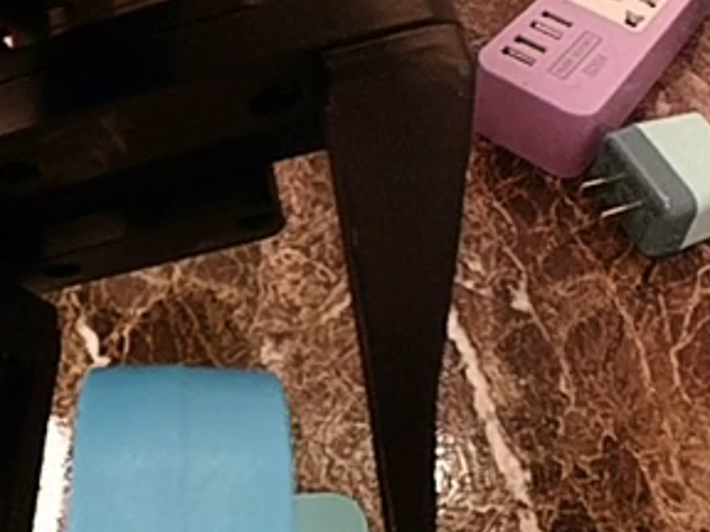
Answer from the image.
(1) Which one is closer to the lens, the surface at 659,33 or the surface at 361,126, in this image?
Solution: The surface at 361,126
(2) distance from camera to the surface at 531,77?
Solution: 29.1 centimeters
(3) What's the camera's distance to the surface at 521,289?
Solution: 27.3 centimeters
